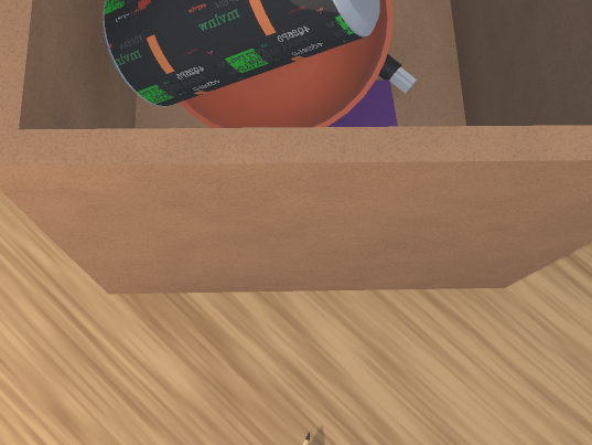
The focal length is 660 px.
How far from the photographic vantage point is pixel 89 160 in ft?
0.704

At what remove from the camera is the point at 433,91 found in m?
0.478

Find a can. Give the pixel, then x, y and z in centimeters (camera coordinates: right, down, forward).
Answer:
(238,10), at (-2.5, -9.1, 28.1)

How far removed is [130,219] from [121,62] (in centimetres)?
8.7

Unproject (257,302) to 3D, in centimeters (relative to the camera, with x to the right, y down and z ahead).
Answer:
(-2.5, 5.2, 42.6)

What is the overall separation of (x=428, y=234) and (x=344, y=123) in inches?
4.95

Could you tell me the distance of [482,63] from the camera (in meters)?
0.438

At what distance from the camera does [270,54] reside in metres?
0.296

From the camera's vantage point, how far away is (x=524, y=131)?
0.229 metres

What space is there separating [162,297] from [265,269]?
9.0 centimetres

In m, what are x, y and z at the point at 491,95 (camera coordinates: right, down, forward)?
(0.124, -0.081, 0.424)

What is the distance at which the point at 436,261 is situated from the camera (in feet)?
1.187

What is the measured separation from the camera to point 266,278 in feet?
1.284

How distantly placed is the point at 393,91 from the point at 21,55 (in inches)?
11.94

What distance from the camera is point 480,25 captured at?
17.37 inches
